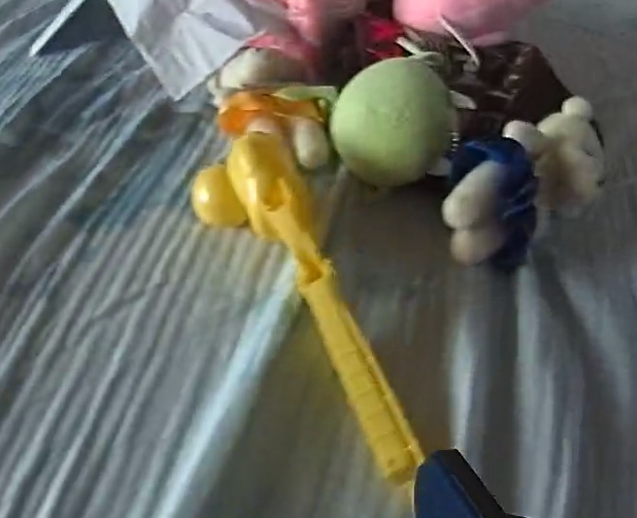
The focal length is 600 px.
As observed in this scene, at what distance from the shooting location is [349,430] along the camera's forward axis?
0.225 metres

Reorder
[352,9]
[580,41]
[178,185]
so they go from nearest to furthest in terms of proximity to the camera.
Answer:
[178,185] → [352,9] → [580,41]

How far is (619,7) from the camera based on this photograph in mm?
581

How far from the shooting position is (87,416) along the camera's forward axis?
0.739 feet

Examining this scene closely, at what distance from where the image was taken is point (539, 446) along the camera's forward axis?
22.0 cm

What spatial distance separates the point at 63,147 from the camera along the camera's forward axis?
1.179ft

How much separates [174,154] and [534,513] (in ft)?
0.906

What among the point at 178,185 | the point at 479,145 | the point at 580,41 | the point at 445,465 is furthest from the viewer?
the point at 580,41

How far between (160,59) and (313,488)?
0.968 feet

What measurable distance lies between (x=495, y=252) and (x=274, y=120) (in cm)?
14.6

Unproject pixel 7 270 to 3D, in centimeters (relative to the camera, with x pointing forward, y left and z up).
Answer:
(27.9, 15.9, -0.5)

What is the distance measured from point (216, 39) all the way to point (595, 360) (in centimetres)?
29.4

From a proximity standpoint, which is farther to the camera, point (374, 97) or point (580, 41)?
point (580, 41)

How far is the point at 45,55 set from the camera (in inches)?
18.22

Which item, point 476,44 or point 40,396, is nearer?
point 40,396

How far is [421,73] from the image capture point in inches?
11.56

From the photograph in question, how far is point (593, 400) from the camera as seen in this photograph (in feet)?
0.775

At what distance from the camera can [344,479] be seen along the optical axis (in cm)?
21.1

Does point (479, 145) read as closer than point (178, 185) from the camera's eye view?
Yes

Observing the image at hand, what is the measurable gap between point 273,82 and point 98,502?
261 mm

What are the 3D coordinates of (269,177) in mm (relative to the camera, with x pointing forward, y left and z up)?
(268, 22, 37)

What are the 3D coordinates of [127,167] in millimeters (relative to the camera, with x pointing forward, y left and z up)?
(341, 112, 55)

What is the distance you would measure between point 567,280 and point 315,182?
146 millimetres
